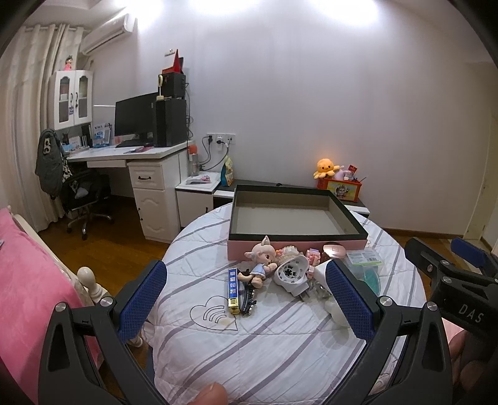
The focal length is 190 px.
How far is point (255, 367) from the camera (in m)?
0.166
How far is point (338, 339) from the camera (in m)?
0.192
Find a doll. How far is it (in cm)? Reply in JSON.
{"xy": [261, 253], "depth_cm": 29.6}
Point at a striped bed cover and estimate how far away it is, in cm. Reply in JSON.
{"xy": [288, 353], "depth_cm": 18.2}
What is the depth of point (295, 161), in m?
1.521
